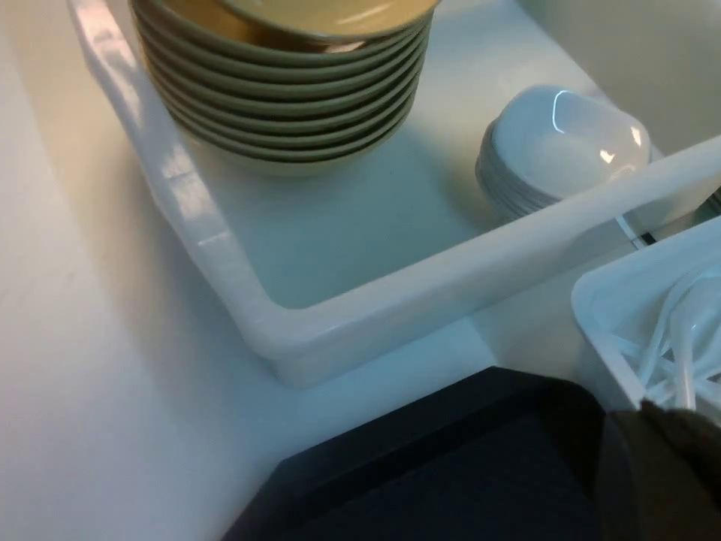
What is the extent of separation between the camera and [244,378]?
50.5 centimetres

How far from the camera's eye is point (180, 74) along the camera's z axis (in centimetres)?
47.7

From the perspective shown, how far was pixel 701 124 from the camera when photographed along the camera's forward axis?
620 millimetres

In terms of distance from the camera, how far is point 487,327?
0.543 meters

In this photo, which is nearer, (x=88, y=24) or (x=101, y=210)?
(x=88, y=24)

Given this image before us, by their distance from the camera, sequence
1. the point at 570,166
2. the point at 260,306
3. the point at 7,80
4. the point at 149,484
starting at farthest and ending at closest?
the point at 7,80 > the point at 570,166 > the point at 149,484 > the point at 260,306

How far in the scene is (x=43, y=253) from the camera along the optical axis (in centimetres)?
55.4

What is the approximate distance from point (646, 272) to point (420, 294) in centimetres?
19.8

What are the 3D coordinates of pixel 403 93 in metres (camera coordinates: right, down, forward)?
(0.034, -0.137, 0.530)

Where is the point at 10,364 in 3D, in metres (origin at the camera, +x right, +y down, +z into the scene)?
(-0.247, 0.067, 0.500)

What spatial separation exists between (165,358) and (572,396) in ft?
0.999

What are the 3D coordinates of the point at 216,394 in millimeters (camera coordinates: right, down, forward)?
(-103, 89, 498)

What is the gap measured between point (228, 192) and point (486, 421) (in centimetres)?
29.2

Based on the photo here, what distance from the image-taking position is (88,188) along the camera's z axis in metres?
0.593

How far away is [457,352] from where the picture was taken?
1.737 feet

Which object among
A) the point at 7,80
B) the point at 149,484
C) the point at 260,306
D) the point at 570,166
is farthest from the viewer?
the point at 7,80

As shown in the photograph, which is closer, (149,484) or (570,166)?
(149,484)

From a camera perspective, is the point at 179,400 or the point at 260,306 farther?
the point at 179,400

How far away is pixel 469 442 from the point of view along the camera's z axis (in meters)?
0.485

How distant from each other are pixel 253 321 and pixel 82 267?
24.1 cm

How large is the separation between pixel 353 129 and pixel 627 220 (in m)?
0.229

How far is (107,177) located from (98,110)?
8.2 centimetres

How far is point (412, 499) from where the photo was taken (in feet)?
1.510
